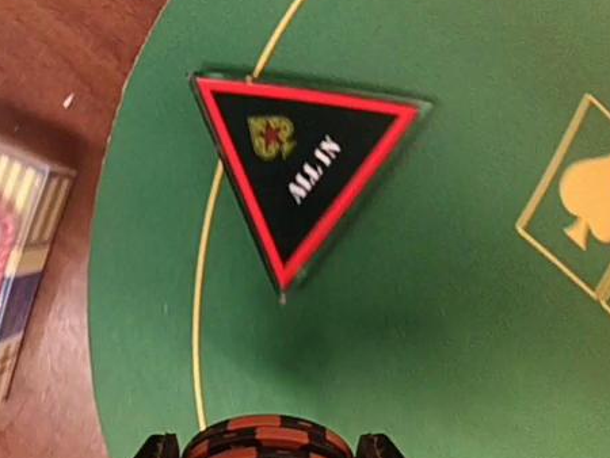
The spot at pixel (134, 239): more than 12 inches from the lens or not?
no
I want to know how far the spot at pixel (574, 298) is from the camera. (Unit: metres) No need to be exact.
around 0.14 metres
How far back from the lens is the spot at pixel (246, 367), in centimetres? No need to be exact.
around 13 centimetres
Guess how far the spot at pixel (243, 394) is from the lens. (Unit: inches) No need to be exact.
around 5 inches
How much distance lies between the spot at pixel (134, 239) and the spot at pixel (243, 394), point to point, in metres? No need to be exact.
around 0.06 metres
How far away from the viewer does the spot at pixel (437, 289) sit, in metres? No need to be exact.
around 0.13 metres
